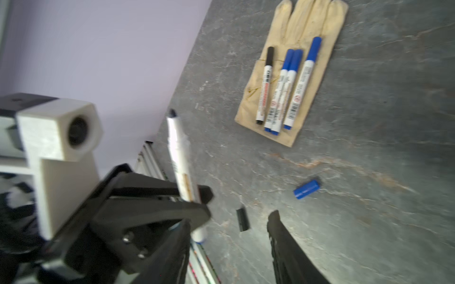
If the gripper shifted slightly right, as seen from its camera, would its distance to the black cap at x=269, y=60 become smaller or larger?
[1] smaller [2] larger
=> [1] smaller
Mirror this picture across its vertical midline: is the blue pen cap at x=297, y=55 now left or right of centre?
[1] right [2] left
=> [2] left
